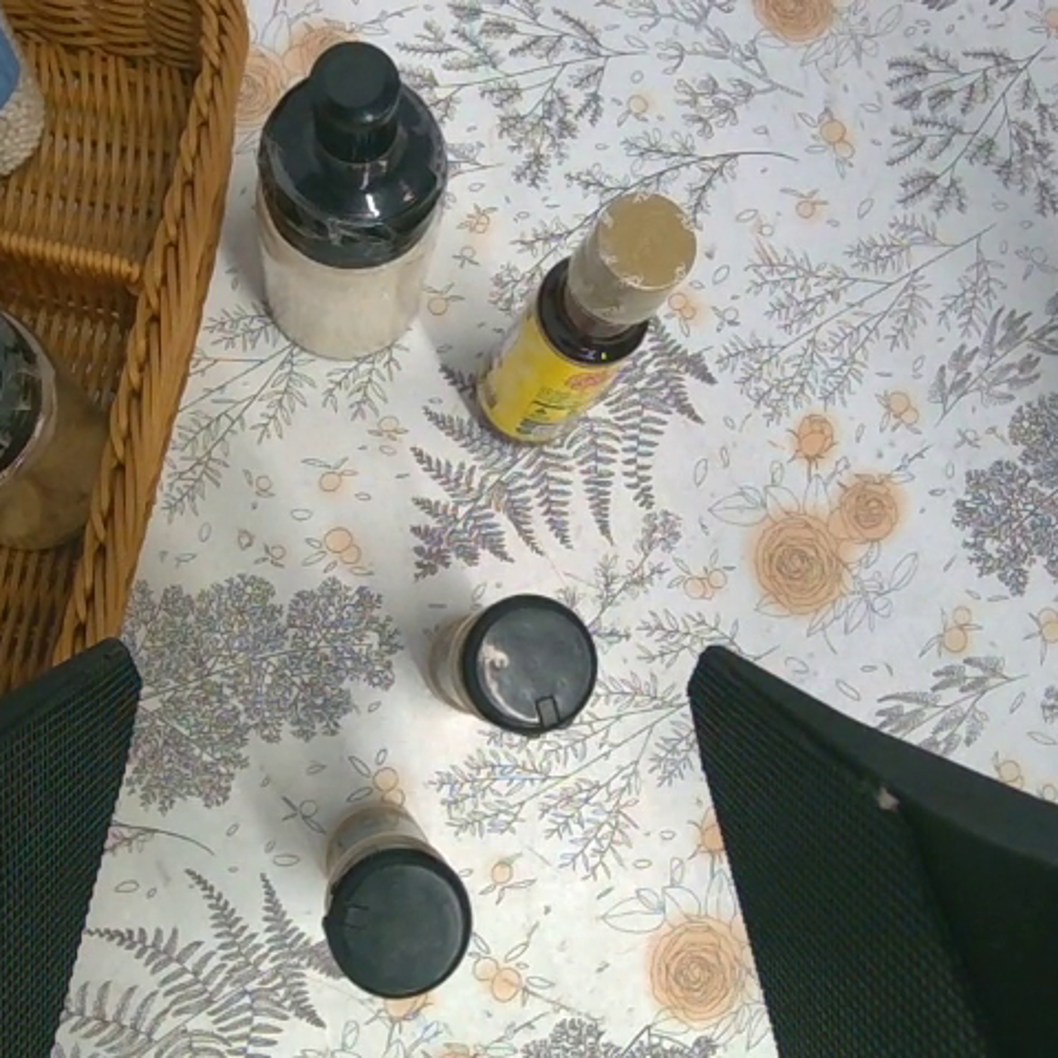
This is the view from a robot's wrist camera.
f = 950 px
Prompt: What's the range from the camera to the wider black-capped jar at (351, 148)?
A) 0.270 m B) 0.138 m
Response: A

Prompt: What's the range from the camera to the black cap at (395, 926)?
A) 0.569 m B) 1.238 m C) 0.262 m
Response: C

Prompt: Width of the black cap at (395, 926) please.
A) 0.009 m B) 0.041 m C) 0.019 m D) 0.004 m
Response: B

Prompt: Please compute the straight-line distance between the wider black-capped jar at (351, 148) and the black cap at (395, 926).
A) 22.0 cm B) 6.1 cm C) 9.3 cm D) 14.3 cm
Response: A

